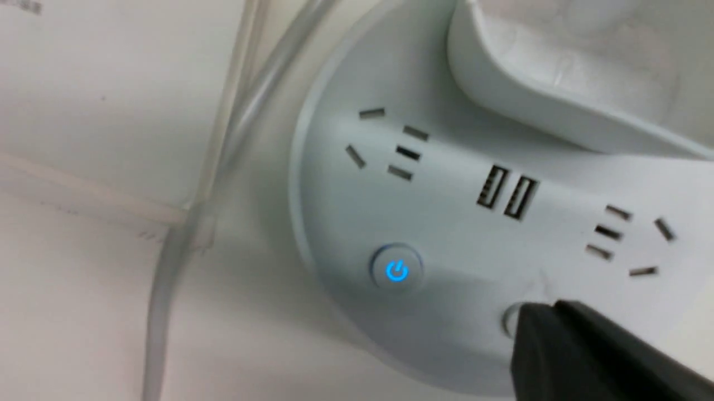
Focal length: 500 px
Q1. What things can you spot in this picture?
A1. Power strip, cable, white container, dark gripper tip

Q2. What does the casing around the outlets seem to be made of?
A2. It seems to be made of smooth grey plastic.

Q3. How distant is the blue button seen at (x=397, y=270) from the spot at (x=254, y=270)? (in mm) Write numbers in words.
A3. sixty-four millimetres

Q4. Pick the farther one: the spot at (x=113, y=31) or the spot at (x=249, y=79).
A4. the spot at (x=249, y=79)

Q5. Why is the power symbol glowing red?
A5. It isn't red; it's glowing blue.

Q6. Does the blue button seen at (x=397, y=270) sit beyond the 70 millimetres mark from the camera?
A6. yes

